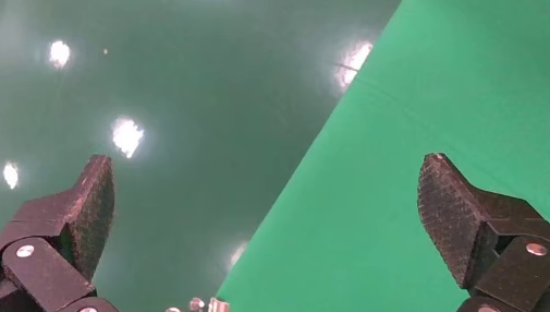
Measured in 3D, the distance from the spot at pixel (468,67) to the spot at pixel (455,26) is 0.034 m.
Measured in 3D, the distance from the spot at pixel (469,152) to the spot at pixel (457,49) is 0.081 m.
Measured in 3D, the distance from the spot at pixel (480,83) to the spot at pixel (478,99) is 0.012 m.
